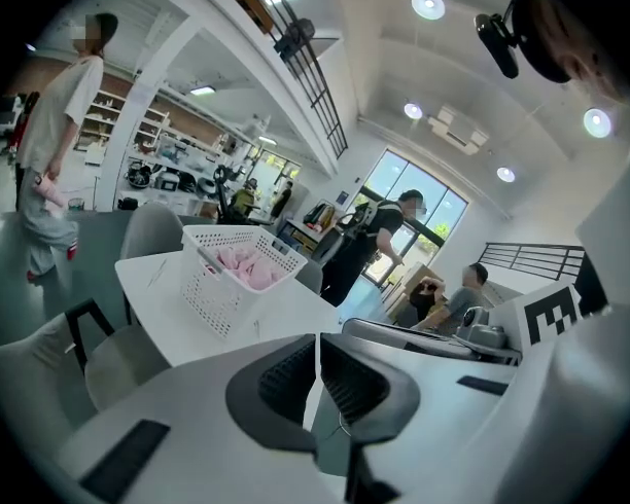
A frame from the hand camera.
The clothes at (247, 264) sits 53.0 cm from the camera.
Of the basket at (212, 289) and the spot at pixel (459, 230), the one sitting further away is the spot at pixel (459, 230).
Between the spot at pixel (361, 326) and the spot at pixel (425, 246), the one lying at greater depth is the spot at pixel (425, 246).
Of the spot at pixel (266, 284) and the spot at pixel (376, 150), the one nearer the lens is the spot at pixel (266, 284).
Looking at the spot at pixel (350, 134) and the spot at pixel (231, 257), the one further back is the spot at pixel (350, 134).
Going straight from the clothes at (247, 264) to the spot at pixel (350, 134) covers 587.7 cm.
